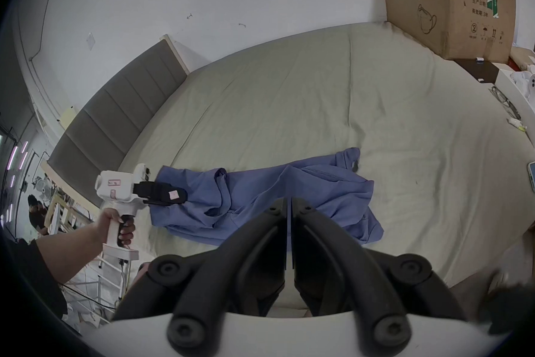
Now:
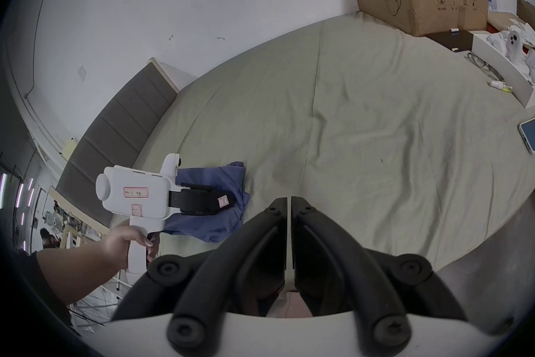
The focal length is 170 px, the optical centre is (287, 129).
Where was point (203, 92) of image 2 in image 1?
[218, 78]
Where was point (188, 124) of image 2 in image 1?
[200, 110]
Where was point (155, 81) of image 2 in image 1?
[166, 59]
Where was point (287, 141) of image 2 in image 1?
[320, 148]
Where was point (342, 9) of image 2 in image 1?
[370, 16]
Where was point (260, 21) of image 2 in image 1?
[287, 14]
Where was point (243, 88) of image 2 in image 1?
[265, 81]
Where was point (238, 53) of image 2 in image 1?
[258, 43]
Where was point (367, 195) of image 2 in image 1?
[402, 215]
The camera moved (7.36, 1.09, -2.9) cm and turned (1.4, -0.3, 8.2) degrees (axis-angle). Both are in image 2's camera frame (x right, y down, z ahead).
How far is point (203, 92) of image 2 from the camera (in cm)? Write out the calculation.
In image 1: (218, 78)
Lens distortion: too large to triangulate
Depth by eye: about 83.3 cm
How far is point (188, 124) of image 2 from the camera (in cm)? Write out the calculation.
In image 1: (200, 110)
Lens distortion: too large to triangulate
Depth by eye: about 64.1 cm
